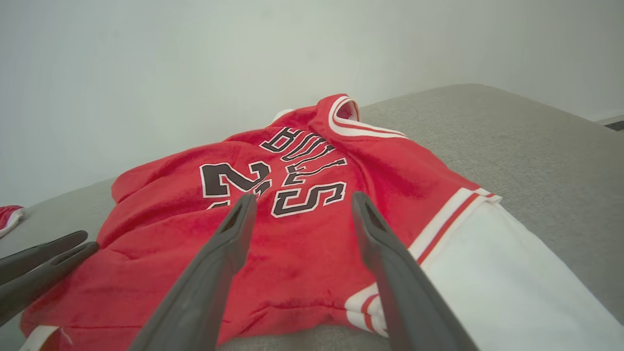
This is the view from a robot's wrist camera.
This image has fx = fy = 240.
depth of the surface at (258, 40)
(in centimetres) Approximately 50.2 centimetres
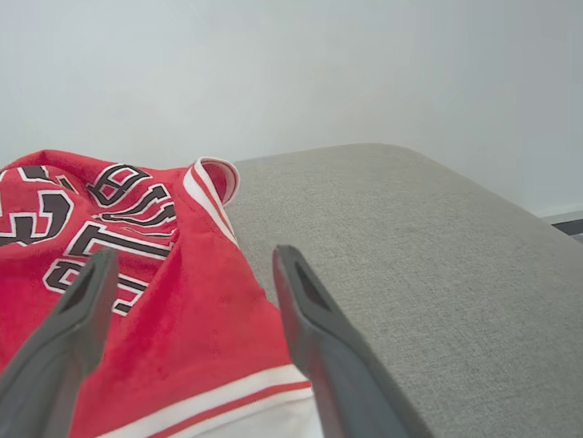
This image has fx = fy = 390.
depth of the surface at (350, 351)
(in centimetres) Approximately 7.7 centimetres
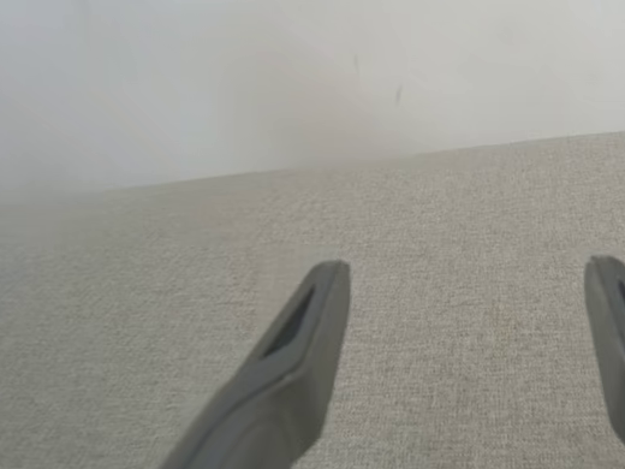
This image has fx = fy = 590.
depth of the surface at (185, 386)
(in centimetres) Approximately 24.8 centimetres
